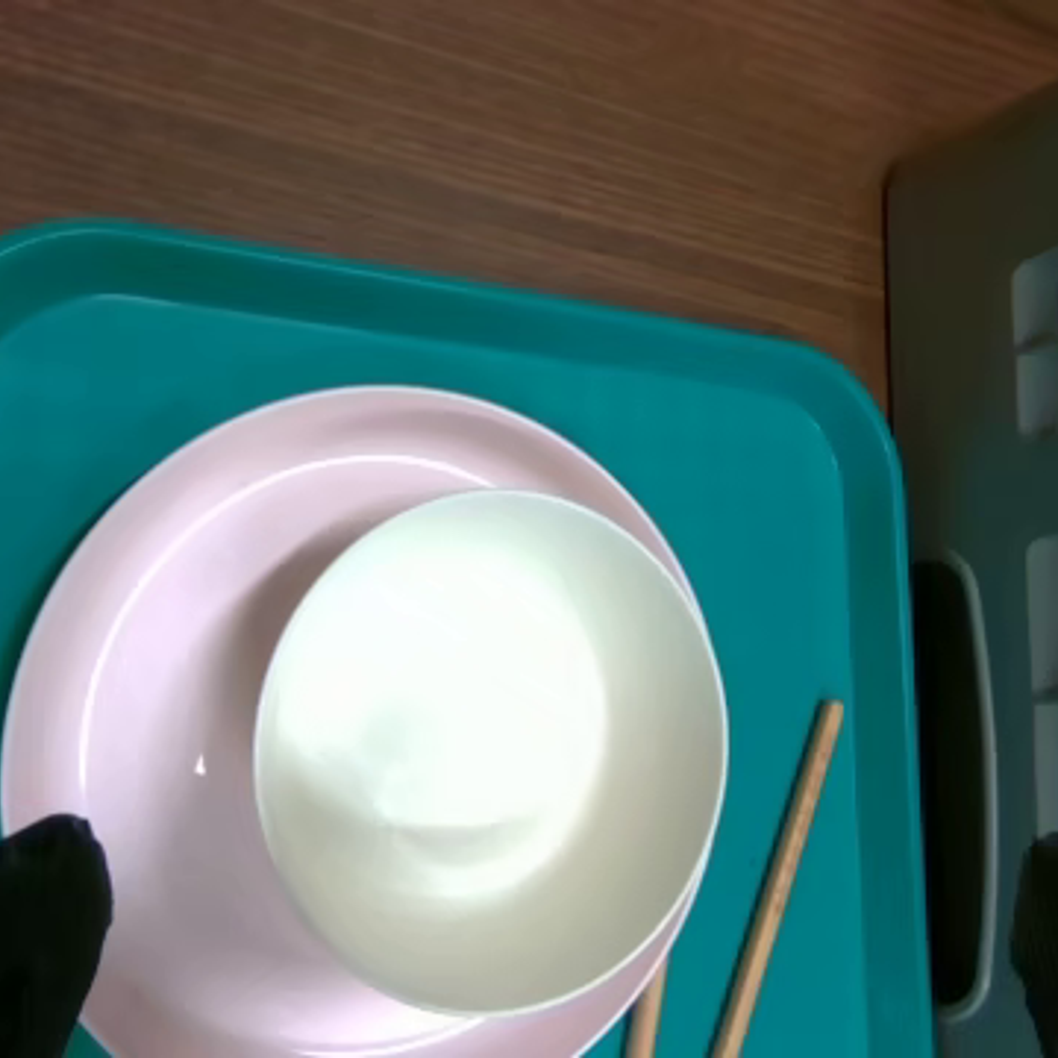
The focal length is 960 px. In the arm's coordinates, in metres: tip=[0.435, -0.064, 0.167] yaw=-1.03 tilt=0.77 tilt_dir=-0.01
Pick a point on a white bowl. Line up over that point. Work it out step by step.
White bowl: at (492, 721)
Spot straight below the gripper: (279, 772)
Error right in the picture ≈ 0.061 m
Error up in the picture ≈ 0.011 m
Picture right, in the arm's axes = (cos(yaw), sin(yaw)) = (cos(-1.03), sin(-1.03)) = (0.515, -0.857)
Picture up, in the arm's axes = (-sin(yaw), cos(yaw)) = (0.857, 0.515)
Move = error right * picture right + error up * picture up = 0.061 * (0.515, -0.857) + 0.011 * (0.857, 0.515) = (0.041, -0.047) m
New position = tip + move = (0.435, -0.064) + (0.041, -0.047) = (0.476, -0.111) m
Distance to move = sqrt(0.041^2 + (-0.047)^2) = 0.062 m
Lined up before the move (within 0.02 m)? 0.062 >= 0.02, so no
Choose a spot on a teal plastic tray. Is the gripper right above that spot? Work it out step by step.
Teal plastic tray: at (101, 336)
Spot straight below the gripper: (279, 772)
Error right in the picture ≈ -0.046 m
Error up in the picture ≈ 0.107 m
Picture right, in the arm's axes = (cos(yaw), sin(yaw)) = (cos(-1.03), sin(-1.03)) = (0.515, -0.857)
Picture up, in the arm's axes = (-sin(yaw), cos(yaw)) = (0.857, 0.515)
Move = error right * picture right + error up * picture up = -0.046 * (0.515, -0.857) + 0.107 * (0.857, 0.515) = (0.068, 0.095) m
New position = tip + move = (0.435, -0.064) + (0.068, 0.095) = (0.503, 0.031) m
Distance to move = sqrt(0.068^2 + 0.095^2) = 0.117 m
Lined up (within 0.02 m)? 0.117 >= 0.02, so no
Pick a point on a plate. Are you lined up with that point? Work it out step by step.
Plate: at (204, 553)
Spot straight below the gripper: (279, 772)
Error right in the picture ≈ -0.019 m
Error up in the picture ≈ 0.052 m
Picture right, in the arm's axes = (cos(yaw), sin(yaw)) = (cos(-1.03), sin(-1.03)) = (0.515, -0.857)
Picture up, in the arm's axes = (-sin(yaw), cos(yaw)) = (0.857, 0.515)
Move = error right * picture right + error up * picture up = -0.019 * (0.515, -0.857) + 0.052 * (0.857, 0.515) = (0.035, 0.043) m
New position = tip + move = (0.435, -0.064) + (0.035, 0.043) = (0.470, -0.021) m
Distance to move = sqrt(0.035^2 + 0.043^2) = 0.055 m
Lined up (within 0.02 m)? 0.055 >= 0.02, so no
